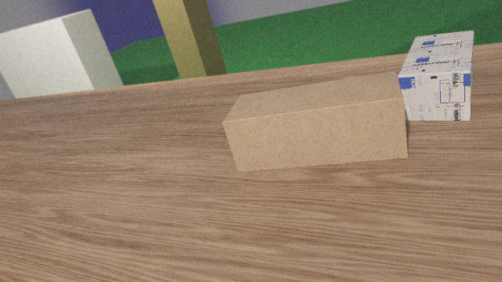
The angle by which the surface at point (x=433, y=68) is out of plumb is 90 deg.
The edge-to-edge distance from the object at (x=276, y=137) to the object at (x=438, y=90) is 0.007 meters.
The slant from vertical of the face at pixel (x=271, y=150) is 0 deg.
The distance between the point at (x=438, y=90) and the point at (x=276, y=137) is 0.152 meters.
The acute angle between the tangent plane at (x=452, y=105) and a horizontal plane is 90 deg.
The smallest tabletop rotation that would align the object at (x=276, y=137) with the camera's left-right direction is 14 deg.
